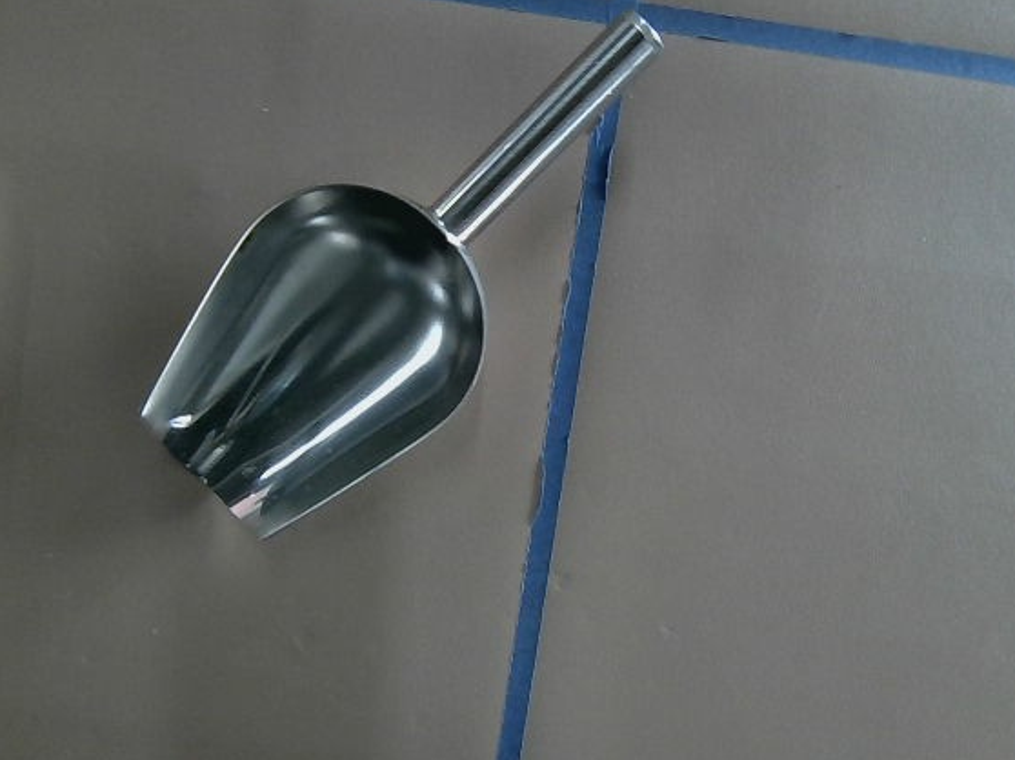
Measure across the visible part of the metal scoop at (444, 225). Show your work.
Actual size ≈ 24.1 cm
Edge pixels: (196, 474), (647, 24)
Size in pixels = √((647 − 196)² + (474 − 24)²) = 637 px
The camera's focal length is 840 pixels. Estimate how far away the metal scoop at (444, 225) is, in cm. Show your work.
Depth = focal length × actual size ÷ size in pixels = 840 × 24.1 ÷ 637 = 31.8 cm
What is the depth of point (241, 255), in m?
0.313
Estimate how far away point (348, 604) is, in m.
0.364
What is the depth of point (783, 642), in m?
0.366
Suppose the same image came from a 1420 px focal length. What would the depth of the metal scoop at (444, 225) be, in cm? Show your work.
Depth = focal length × actual size ÷ size in pixels = 1420 × 24.1 ÷ 637 = 53.7 cm
